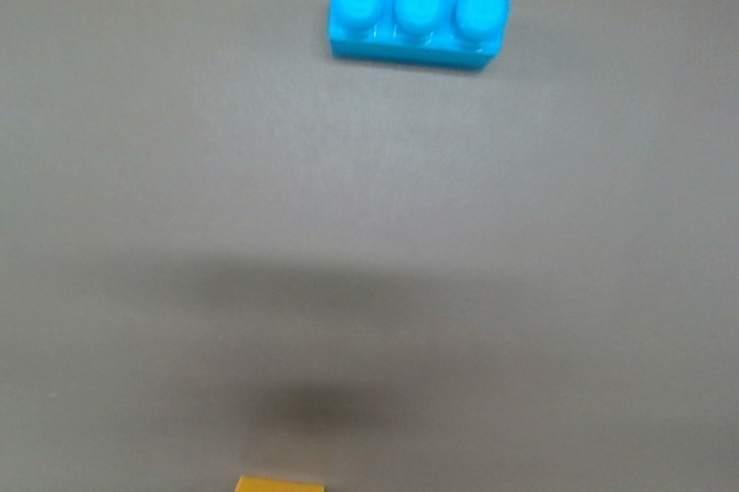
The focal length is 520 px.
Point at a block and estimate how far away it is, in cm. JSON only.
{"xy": [448, 26], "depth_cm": 27.3}
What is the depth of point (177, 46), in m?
0.309
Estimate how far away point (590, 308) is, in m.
0.342
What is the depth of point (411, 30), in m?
0.269
